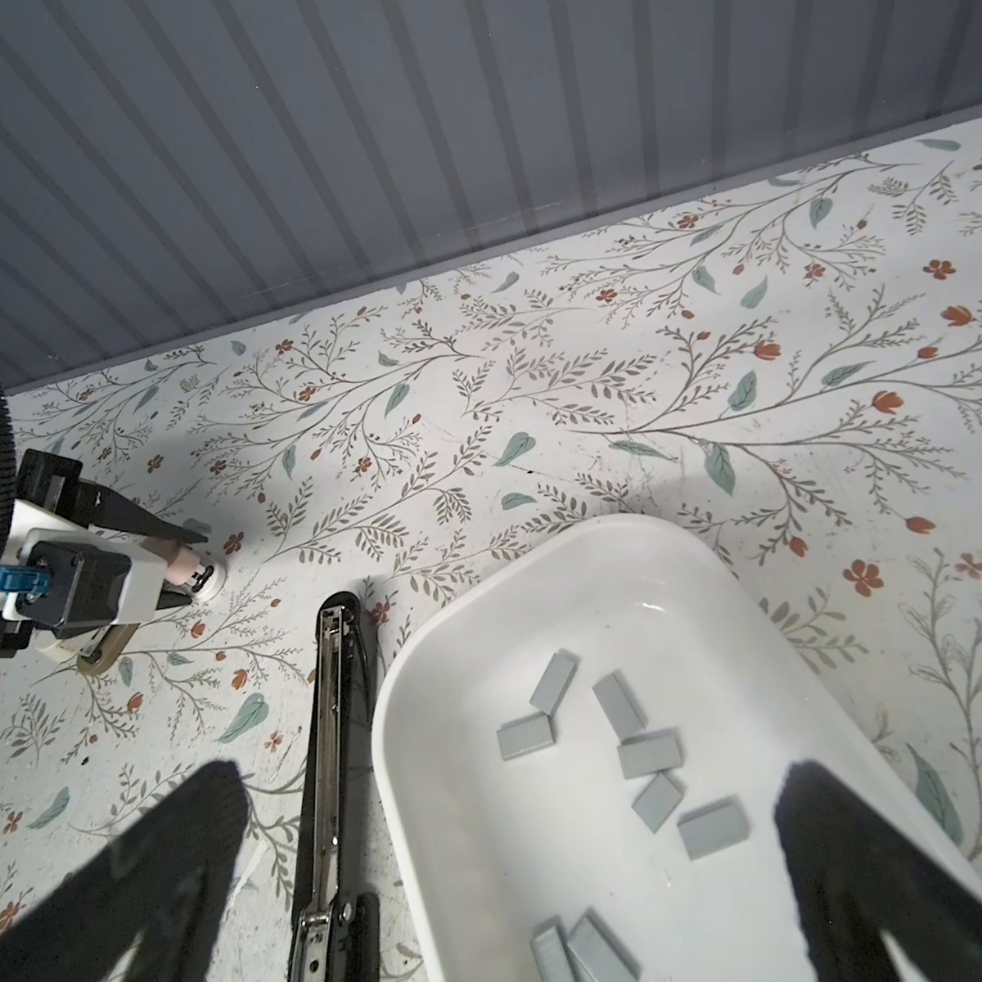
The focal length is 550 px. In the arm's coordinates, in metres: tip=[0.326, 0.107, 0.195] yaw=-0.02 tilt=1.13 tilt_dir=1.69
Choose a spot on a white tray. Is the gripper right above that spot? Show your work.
White tray: pixel (522, 844)
Where the gripper would land: (626, 867)
Gap right in the picture ≈ -0.046 m
Gap up in the picture ≈ 0.009 m
Picture right, in the arm's axes = (cos(yaw), sin(yaw)) = (cos(-0.02), sin(-0.02)) = (1.000, -0.020)
Picture up, in the arm's axes = (-sin(yaw), cos(yaw)) = (0.020, 1.000)
Move = gap right × picture right + gap up × picture up = -0.046 × (1.000, -0.020) + 0.009 × (0.020, 1.000) = (-0.046, 0.010) m
New position = tip + move = (0.326, 0.107) + (-0.046, 0.010) = (0.280, 0.117) m
Length of the move = √((-0.046)² + 0.010²) = 0.047 m
Lined up (within 0.02 m)? 0.047 ≥ 0.02, so no
